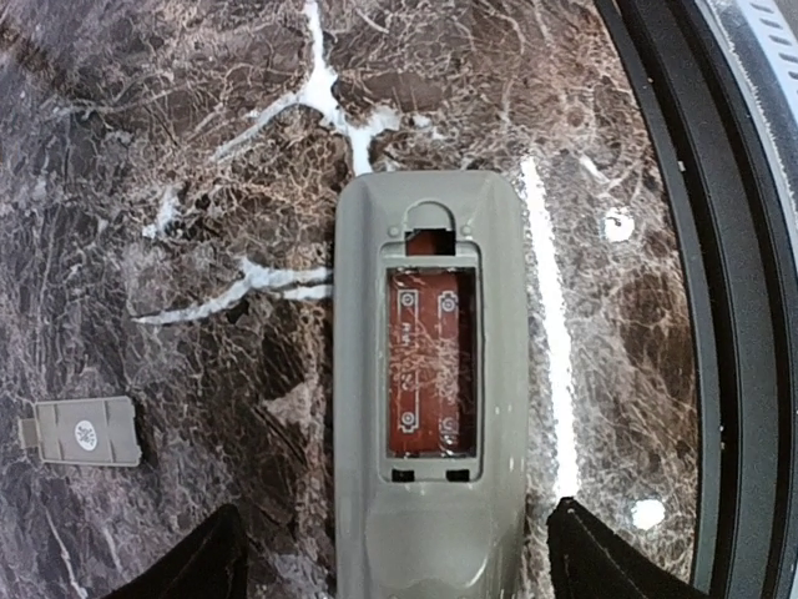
the cover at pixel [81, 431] L/R of the jaws ... Left.
required end effector move to reach the remote control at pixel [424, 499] ... Right: 0.006 metres, up: 0.008 metres, forward: 0.003 metres.
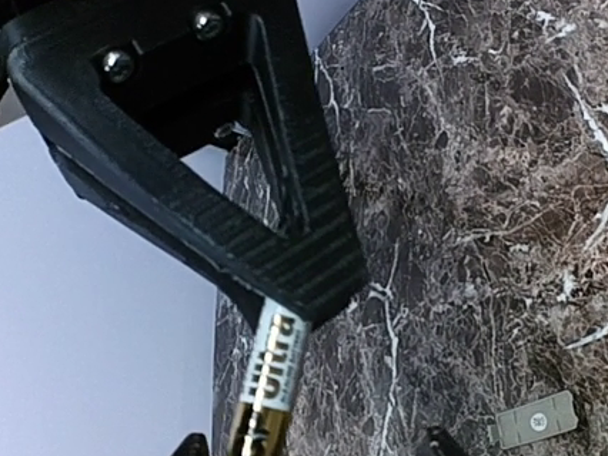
required end effector move to reach the battery at pixel [263, 396] ... Left: 0.010 metres, up: 0.021 metres, back: 0.003 metres.
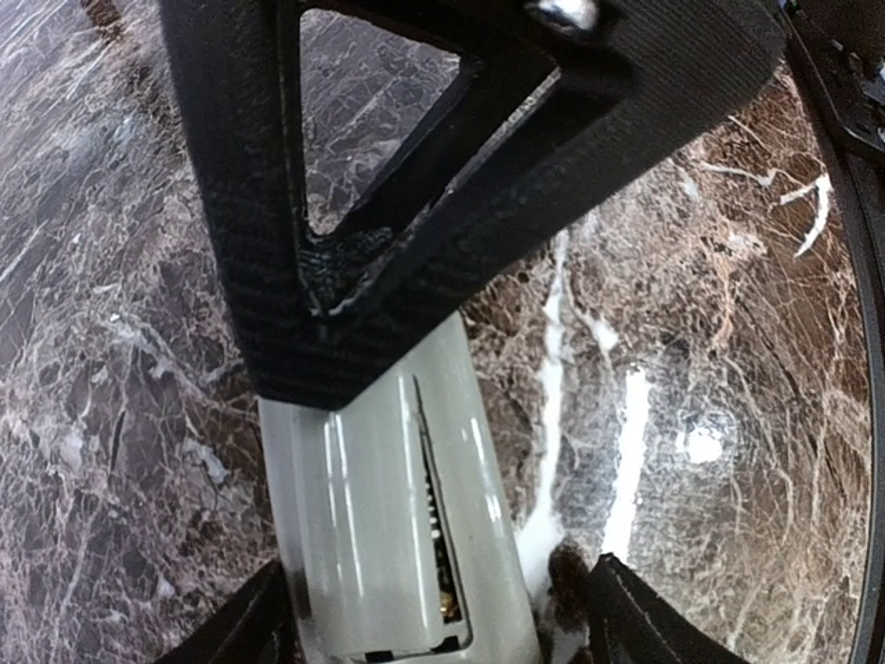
required end effector move to reach the remote control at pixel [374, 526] ... Left: 0.012 metres, up: 0.026 metres, back: 0.006 metres.
